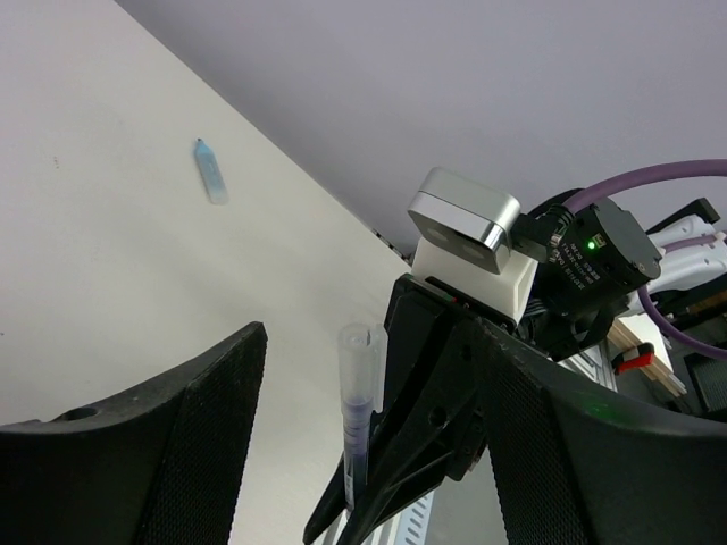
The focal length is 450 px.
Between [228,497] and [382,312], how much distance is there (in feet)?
1.766

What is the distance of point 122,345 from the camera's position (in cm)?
39.6

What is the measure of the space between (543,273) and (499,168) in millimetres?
475

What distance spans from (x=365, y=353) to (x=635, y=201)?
68.3 centimetres

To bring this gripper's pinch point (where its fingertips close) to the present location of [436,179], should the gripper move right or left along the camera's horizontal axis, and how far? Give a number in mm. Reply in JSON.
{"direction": "right", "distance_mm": 29}

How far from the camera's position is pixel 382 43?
2.054 feet

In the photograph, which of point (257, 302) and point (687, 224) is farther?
point (257, 302)

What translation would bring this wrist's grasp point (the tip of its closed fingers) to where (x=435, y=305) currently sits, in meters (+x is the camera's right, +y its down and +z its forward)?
(0.032, -0.004, 0.057)

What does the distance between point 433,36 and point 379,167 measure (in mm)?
213

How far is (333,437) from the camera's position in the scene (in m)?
0.487

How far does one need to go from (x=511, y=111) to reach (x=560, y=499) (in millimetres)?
640

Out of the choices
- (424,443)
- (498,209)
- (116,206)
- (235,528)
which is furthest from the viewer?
(116,206)

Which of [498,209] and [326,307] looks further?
[326,307]

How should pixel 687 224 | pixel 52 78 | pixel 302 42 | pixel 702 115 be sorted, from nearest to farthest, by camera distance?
pixel 687 224 → pixel 52 78 → pixel 702 115 → pixel 302 42

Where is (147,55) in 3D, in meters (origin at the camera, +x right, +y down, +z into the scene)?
(-0.311, -0.307, 0.616)

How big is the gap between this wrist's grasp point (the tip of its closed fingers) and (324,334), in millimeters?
415

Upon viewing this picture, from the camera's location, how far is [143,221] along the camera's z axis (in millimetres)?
475

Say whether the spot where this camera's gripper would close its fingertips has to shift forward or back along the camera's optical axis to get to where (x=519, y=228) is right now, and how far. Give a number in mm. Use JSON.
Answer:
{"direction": "forward", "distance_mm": 24}

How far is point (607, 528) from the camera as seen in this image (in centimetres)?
6.8

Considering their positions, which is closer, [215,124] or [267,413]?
[267,413]

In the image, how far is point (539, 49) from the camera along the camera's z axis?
1.889 ft

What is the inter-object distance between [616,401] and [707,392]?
4.684m

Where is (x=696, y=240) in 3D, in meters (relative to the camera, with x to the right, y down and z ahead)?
(0.304, -0.032, 0.409)

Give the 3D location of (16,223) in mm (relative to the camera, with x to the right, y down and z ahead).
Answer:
(-315, -46, 392)

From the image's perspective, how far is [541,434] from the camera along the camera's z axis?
88 mm

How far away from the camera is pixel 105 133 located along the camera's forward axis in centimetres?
50.2

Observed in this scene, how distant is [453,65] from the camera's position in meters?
0.617
